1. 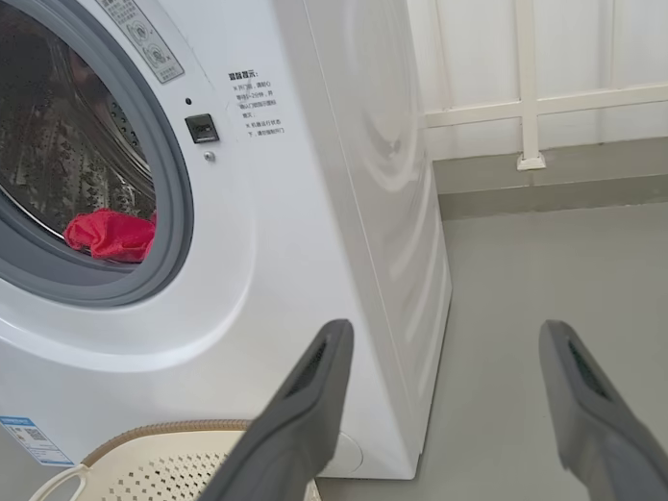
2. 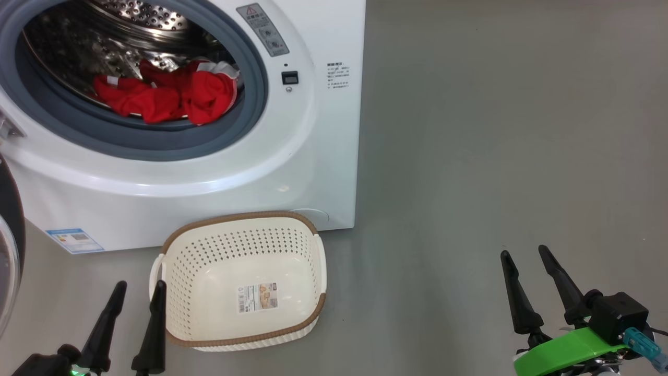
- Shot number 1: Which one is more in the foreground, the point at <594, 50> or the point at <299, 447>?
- The point at <299, 447>.
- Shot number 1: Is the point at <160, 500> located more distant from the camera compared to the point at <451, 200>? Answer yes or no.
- No.
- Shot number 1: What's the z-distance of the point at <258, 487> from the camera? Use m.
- 0.070 m.
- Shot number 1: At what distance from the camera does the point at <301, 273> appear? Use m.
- 0.447 m.
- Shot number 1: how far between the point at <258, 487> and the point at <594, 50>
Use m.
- 1.392 m.
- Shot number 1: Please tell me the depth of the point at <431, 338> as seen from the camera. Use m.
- 0.735 m.
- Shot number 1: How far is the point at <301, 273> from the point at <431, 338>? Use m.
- 0.362 m.
